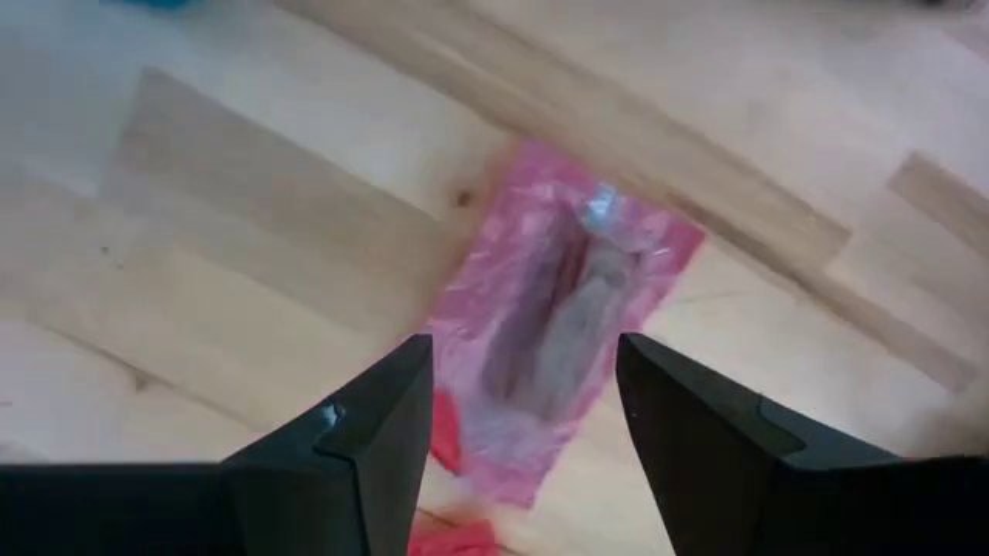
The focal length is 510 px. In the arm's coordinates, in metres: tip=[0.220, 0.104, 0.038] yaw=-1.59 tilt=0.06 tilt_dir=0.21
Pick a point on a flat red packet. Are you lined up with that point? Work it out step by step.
Flat red packet: pixel (560, 331)
Spot straight below the gripper: (528, 282)
Offset right in the image ≈ 0.010 m
Offset up in the image ≈ -0.017 m
Image right, in the arm's axes = (cos(yaw), sin(yaw)) = (cos(-1.59), sin(-1.59)) = (-0.019, -1.000)
Image up, in the arm's axes = (-sin(yaw), cos(yaw)) = (1.000, -0.019)
Move = offset right * image right + offset up * image up = 0.010 * (-0.019, -1.000) + (-0.017) * (1.000, -0.019) = (-0.017, -0.010) m
Target = tip + move = (0.220, 0.104) + (-0.017, -0.010) = (0.203, 0.094) m
Distance to move = sqrt((-0.017)^2 + (-0.010)^2) = 0.01972 m
Lined up (within 0.02 m)? 0.01972 < 0.02, so yes
